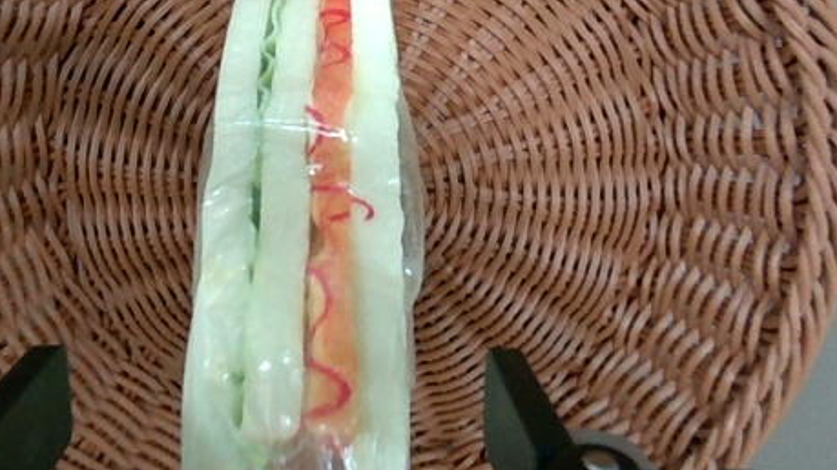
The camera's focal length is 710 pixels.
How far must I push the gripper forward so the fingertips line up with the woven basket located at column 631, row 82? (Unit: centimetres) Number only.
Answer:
8.9
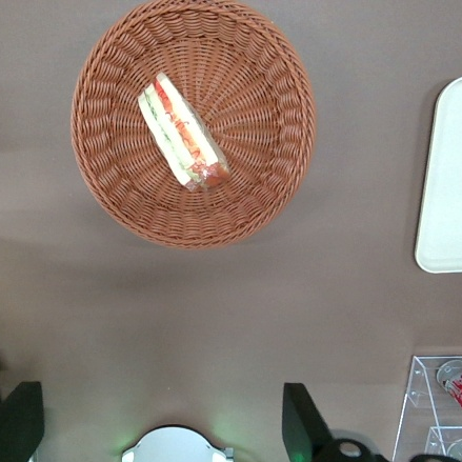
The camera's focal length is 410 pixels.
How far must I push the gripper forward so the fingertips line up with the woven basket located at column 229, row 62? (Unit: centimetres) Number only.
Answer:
37.8
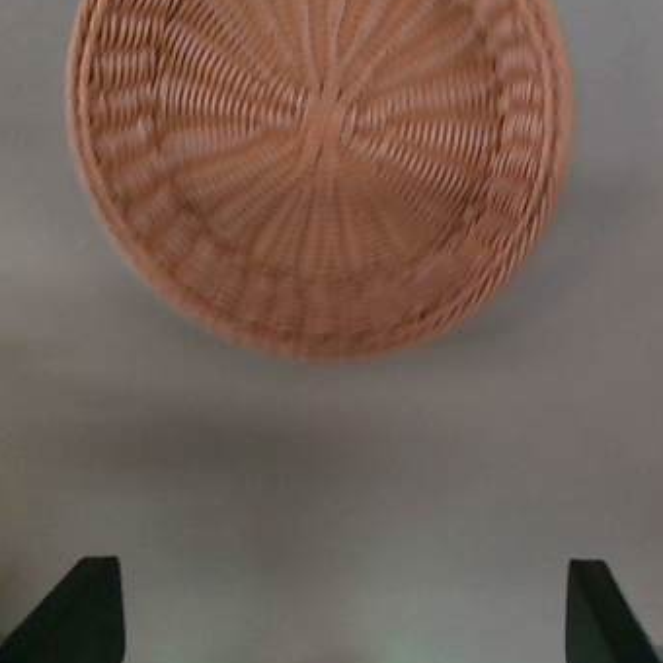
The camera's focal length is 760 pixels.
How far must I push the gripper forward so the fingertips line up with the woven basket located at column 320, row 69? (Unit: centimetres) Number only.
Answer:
33.5
